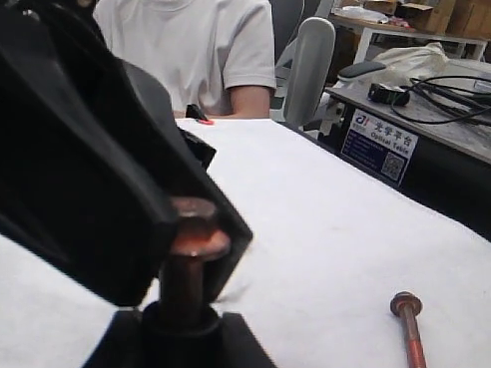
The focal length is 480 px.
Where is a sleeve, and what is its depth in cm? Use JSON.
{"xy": [248, 67], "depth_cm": 99.4}
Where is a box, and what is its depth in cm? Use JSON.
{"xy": [472, 17], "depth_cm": 335.0}
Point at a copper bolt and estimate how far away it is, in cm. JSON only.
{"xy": [406, 306], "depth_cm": 33.6}
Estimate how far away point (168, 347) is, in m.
0.096
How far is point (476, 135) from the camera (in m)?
0.607
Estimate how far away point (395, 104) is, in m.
0.684
